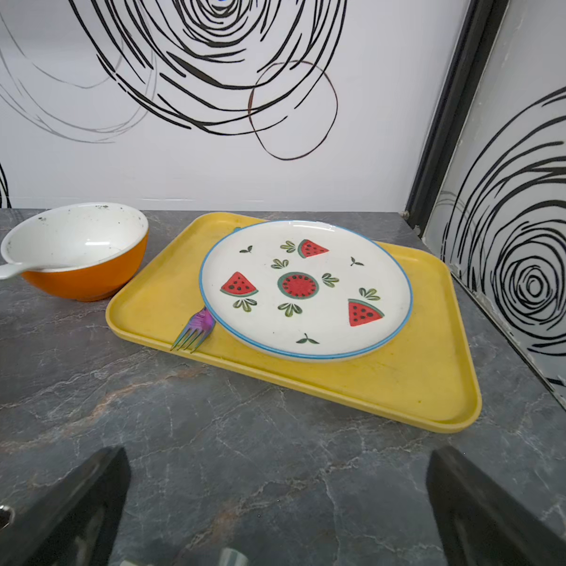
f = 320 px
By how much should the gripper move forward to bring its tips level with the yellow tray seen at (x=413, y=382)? ~127 millimetres.
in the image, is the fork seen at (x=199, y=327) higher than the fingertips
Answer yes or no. Yes.
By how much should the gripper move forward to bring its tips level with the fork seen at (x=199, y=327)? ~168 millimetres.
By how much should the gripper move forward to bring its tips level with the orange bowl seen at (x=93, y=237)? ~254 millimetres.
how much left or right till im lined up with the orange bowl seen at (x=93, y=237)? Left by 196 millimetres.
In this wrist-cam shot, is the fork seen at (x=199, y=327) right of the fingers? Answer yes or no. No.
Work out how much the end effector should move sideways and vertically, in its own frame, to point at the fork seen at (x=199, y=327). Left by 69 millimetres, down by 68 millimetres.
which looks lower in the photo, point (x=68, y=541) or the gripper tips Point (x=68, y=541).
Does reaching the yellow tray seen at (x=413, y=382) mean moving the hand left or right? Right.
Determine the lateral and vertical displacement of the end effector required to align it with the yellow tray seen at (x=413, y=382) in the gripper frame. Right by 105 millimetres, down by 88 millimetres.
